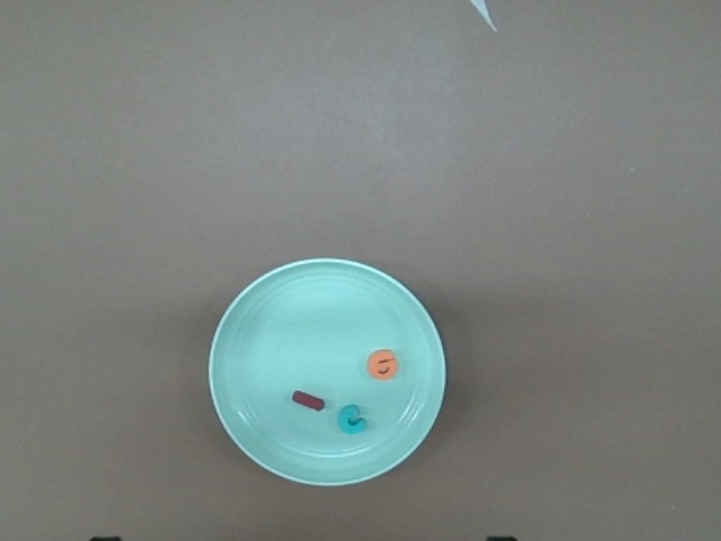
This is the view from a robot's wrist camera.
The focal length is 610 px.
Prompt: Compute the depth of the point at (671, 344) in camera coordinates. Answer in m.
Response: approx. 0.529 metres

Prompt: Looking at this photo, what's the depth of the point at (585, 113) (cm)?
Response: approx. 50.8 centimetres

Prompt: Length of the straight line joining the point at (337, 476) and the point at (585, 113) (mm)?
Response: approx. 365 millimetres

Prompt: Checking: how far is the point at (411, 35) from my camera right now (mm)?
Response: approx. 501 millimetres

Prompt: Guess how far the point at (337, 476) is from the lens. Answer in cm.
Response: approx. 51.8 centimetres

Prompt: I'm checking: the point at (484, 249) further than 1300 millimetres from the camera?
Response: no

